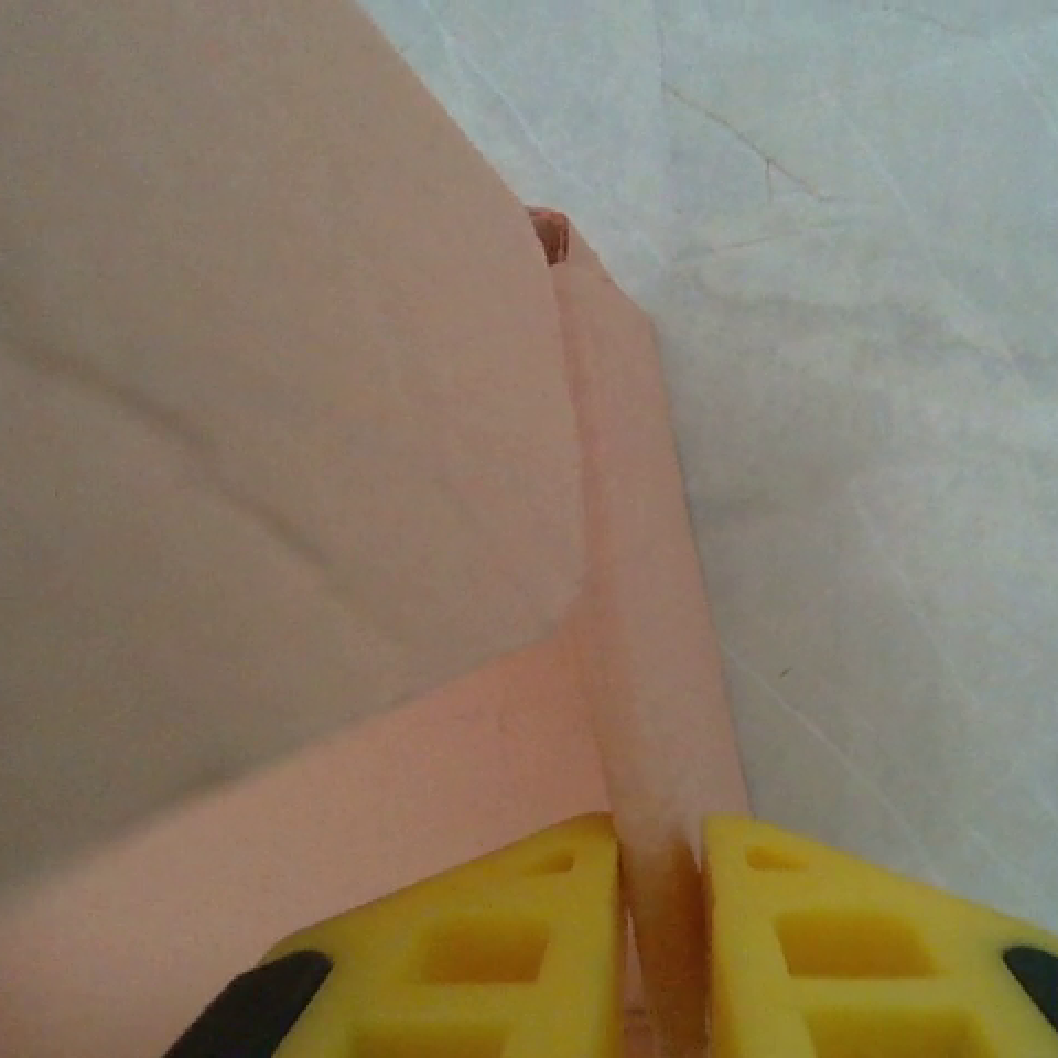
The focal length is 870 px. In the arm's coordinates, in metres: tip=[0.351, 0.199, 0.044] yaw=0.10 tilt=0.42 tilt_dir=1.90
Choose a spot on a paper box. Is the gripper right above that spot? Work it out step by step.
Paper box: at (638, 640)
Going straight down, the gripper lands at: (662, 858)
Offset right in the picture: about -0.003 m
Offset up in the picture: about 0.023 m
Picture right, in the arm's axes = (cos(yaw), sin(yaw)) = (cos(0.10), sin(0.10)) = (0.995, 0.100)
Picture up, in the arm's axes = (-sin(yaw), cos(yaw)) = (-0.100, 0.995)
Move = offset right * picture right + offset up * picture up = -0.003 * (0.995, 0.100) + 0.023 * (-0.100, 0.995) = (-0.005, 0.023) m
Goal = tip + move = (0.351, 0.199) + (-0.005, 0.023) = (0.346, 0.222) m
Length of the move = sqrt((-0.005)^2 + 0.023^2) = 0.024 m
Lined up (within 0.02 m)? 0.024 >= 0.02, so no
